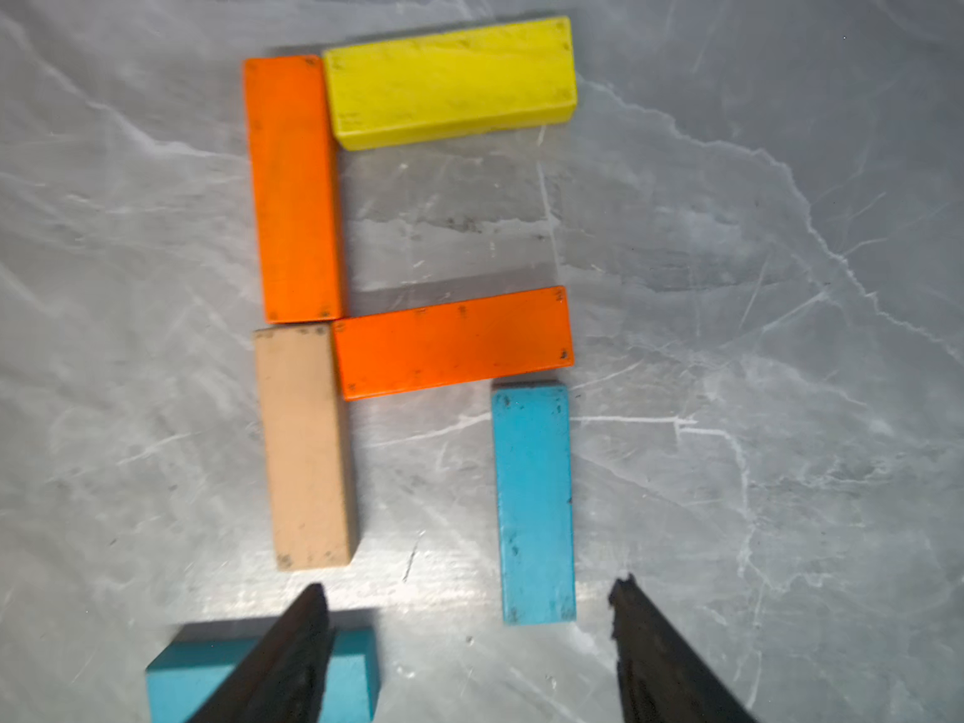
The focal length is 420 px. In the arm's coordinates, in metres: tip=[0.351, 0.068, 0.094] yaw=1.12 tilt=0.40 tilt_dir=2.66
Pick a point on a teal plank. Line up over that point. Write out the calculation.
Teal plank: pixel (536, 505)
Spot straight below the gripper: (474, 479)
Error right in the picture ≈ 0.025 m
Error up in the picture ≈ -0.006 m
Picture right, in the arm's axes = (cos(yaw), sin(yaw)) = (cos(1.12), sin(1.12)) = (0.436, 0.900)
Picture up, in the arm's axes = (-sin(yaw), cos(yaw)) = (-0.900, 0.436)
Move = error right × picture right + error up × picture up = 0.025 × (0.436, 0.900) + (-0.006) × (-0.900, 0.436) = (0.016, 0.020) m
Target = tip + move = (0.351, 0.068) + (0.016, 0.020) = (0.367, 0.088) m
Distance to move = √(0.016² + 0.020²) = 0.026 m
Lined up before moving (within 0.02 m)? 0.026 ≥ 0.02, so no
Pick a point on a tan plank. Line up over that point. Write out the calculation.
Tan plank: pixel (308, 456)
Spot straight below the gripper: (474, 479)
Error right in the picture ≈ -0.065 m
Error up in the picture ≈ 0.013 m
Picture right, in the arm's axes = (cos(yaw), sin(yaw)) = (cos(1.12), sin(1.12)) = (0.436, 0.900)
Picture up, in the arm's axes = (-sin(yaw), cos(yaw)) = (-0.900, 0.436)
Move = error right × picture right + error up × picture up = -0.065 × (0.436, 0.900) + 0.013 × (-0.900, 0.436) = (-0.040, -0.053) m
Target = tip + move = (0.351, 0.068) + (-0.040, -0.053) = (0.311, 0.015) m
Distance to move = √((-0.040)² + (-0.053)²) = 0.066 m
Lined up before moving (within 0.02 m)? 0.066 ≥ 0.02, so no
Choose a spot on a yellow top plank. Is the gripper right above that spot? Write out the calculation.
Yellow top plank: pixel (446, 80)
Spot straight below the gripper: (474, 479)
Error right in the picture ≈ -0.011 m
Error up in the picture ≈ 0.144 m
Picture right, in the arm's axes = (cos(yaw), sin(yaw)) = (cos(1.12), sin(1.12)) = (0.436, 0.900)
Picture up, in the arm's axes = (-sin(yaw), cos(yaw)) = (-0.900, 0.436)
Move = error right × picture right + error up × picture up = -0.011 × (0.436, 0.900) + 0.144 × (-0.900, 0.436) = (-0.134, 0.053) m
Target = tip + move = (0.351, 0.068) + (-0.134, 0.053) = (0.217, 0.121) m
Distance to move = √((-0.134)² + 0.053²) = 0.144 m
Lined up (within 0.02 m)? 0.144 ≥ 0.02, so no
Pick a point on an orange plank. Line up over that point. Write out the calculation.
Orange plank: pixel (291, 163)
Spot straight below the gripper: (474, 479)
Error right in the picture ≈ -0.068 m
Error up in the picture ≈ 0.116 m
Picture right, in the arm's axes = (cos(yaw), sin(yaw)) = (cos(1.12), sin(1.12)) = (0.436, 0.900)
Picture up, in the arm's axes = (-sin(yaw), cos(yaw)) = (-0.900, 0.436)
Move = error right × picture right + error up × picture up = -0.068 × (0.436, 0.900) + 0.116 × (-0.900, 0.436) = (-0.134, -0.011) m
Target = tip + move = (0.351, 0.068) + (-0.134, -0.011) = (0.217, 0.057) m
Distance to move = √((-0.134)² + (-0.011)²) = 0.134 m
Lined up before moving (within 0.02 m)? 0.134 ≥ 0.02, so no
